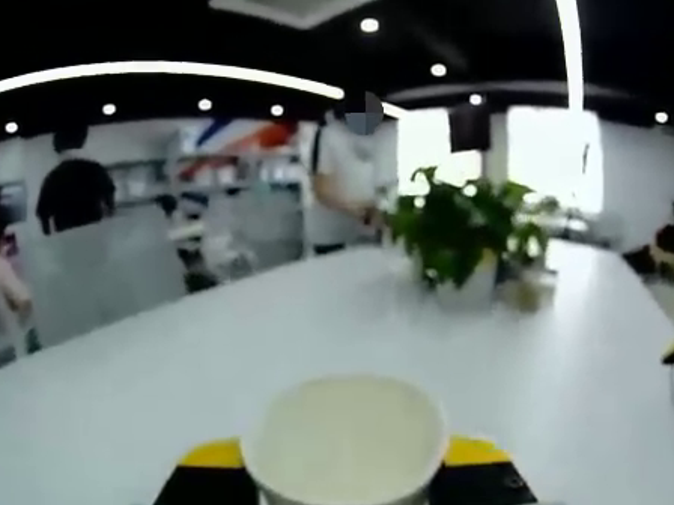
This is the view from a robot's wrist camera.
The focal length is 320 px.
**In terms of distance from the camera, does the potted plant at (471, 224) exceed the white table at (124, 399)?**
yes

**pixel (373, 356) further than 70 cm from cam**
no

